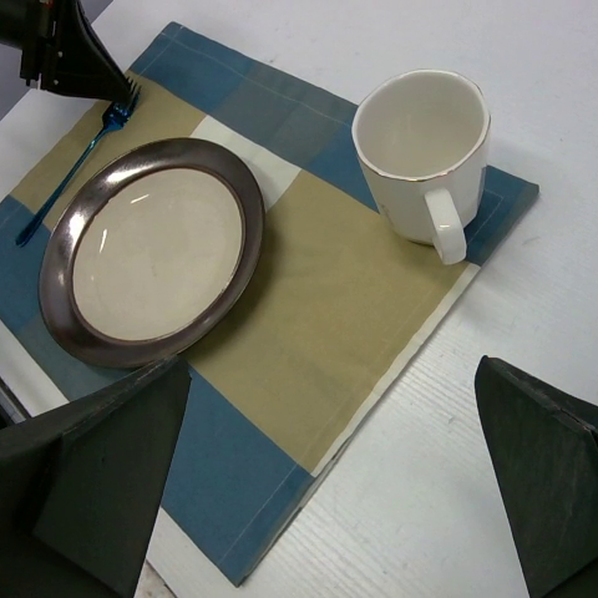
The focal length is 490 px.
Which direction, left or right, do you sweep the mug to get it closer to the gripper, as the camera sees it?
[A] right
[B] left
B
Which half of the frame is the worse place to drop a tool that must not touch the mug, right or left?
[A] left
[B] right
B
